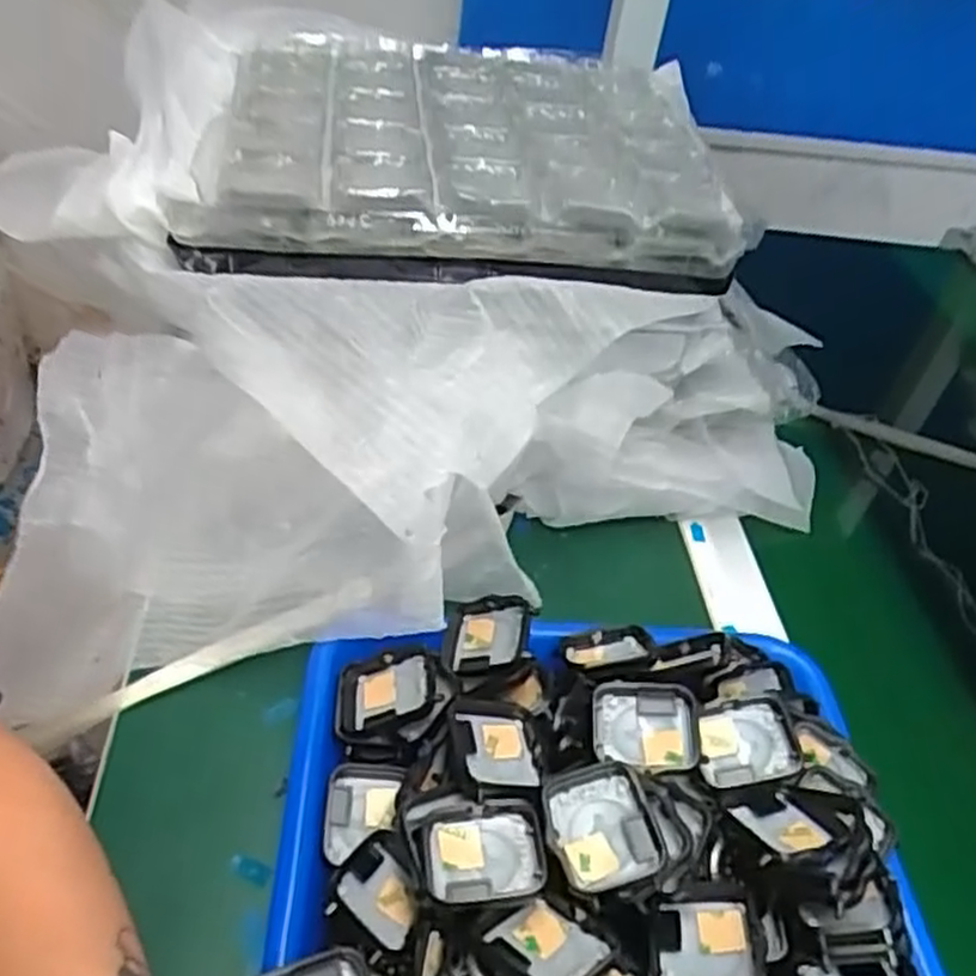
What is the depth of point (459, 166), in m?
0.54
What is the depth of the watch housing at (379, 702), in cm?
39.5
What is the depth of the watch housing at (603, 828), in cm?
31.7
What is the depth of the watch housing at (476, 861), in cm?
31.5
